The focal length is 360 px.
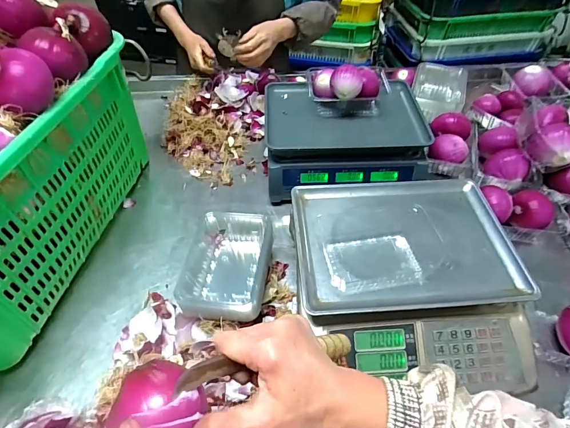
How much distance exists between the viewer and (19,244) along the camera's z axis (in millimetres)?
516

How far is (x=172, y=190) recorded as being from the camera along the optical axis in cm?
82.9

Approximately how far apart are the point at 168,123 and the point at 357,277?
0.65 m

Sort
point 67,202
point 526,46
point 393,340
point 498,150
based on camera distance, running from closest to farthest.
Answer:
point 393,340 → point 67,202 → point 498,150 → point 526,46

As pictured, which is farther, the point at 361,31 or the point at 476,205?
the point at 361,31

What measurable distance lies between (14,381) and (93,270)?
21.1cm

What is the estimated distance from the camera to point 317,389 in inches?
10.65

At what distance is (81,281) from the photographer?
679 millimetres

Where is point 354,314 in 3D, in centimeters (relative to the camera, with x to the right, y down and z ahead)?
(10.2, 14.7, 52.7)

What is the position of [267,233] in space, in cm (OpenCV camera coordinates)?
(-3.1, 3.3, 62.2)

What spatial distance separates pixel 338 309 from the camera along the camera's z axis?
20.54 inches

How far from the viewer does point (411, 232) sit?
23.59 inches

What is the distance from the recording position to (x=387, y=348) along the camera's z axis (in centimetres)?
52.5

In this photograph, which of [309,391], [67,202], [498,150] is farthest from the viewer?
[498,150]

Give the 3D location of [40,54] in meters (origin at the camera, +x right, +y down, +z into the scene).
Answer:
(-0.371, -0.242, 0.544)

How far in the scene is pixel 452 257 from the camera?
553mm

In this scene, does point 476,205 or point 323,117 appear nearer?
point 476,205

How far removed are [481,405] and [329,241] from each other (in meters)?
0.34

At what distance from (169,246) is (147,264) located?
2.11 inches

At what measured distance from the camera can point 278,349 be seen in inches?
10.57

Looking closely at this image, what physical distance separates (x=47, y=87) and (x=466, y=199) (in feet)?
2.31

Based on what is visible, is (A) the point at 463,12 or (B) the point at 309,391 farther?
(A) the point at 463,12

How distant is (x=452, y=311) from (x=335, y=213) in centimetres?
23.5
